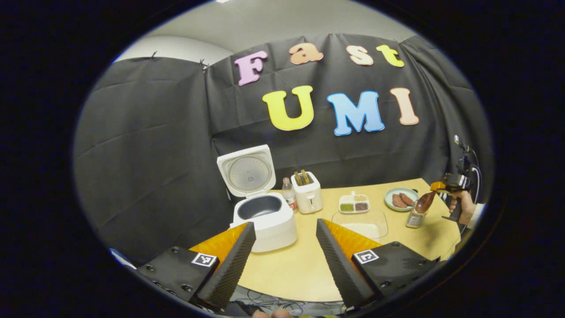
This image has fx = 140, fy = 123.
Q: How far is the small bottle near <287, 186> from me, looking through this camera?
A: Approximately 0.71 m.
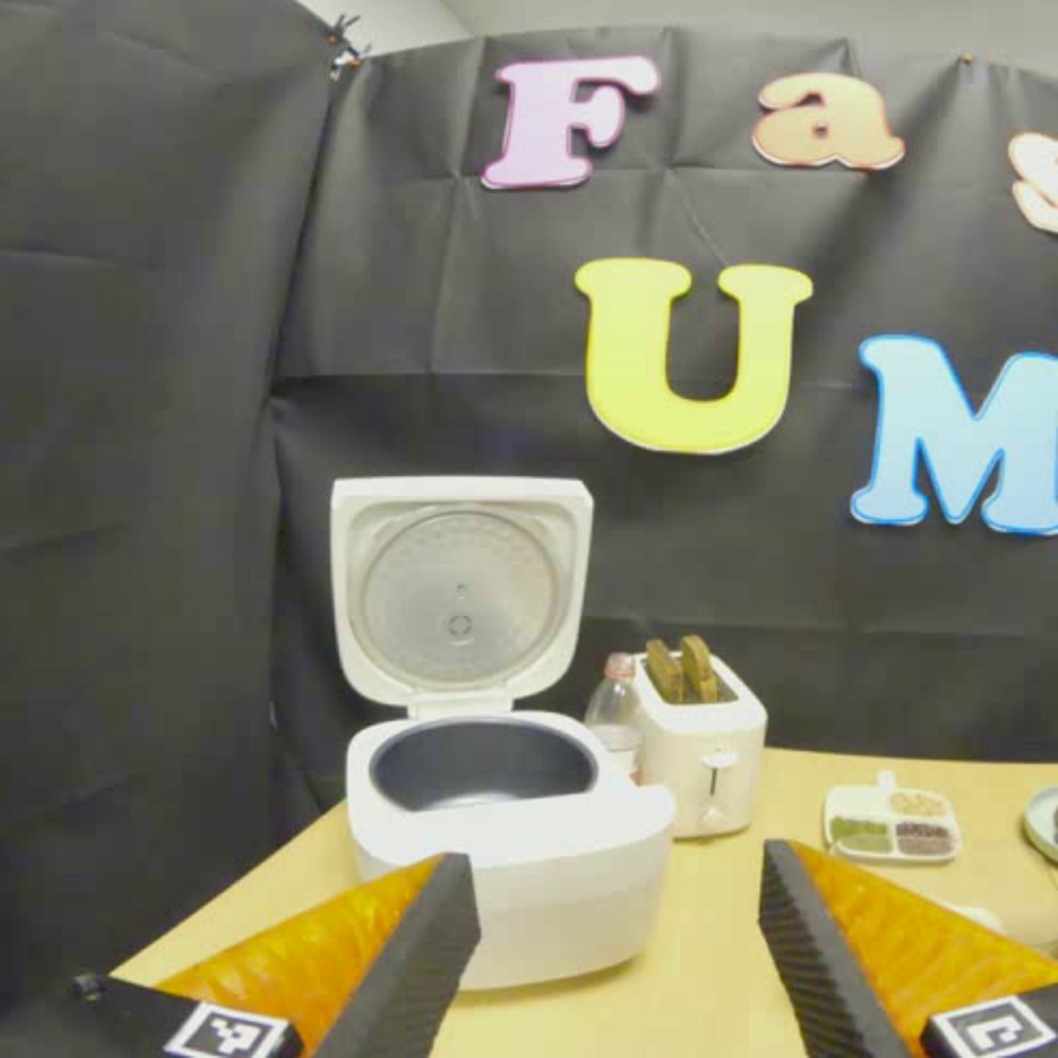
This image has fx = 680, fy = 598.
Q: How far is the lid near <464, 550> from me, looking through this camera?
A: Approximately 0.65 m.
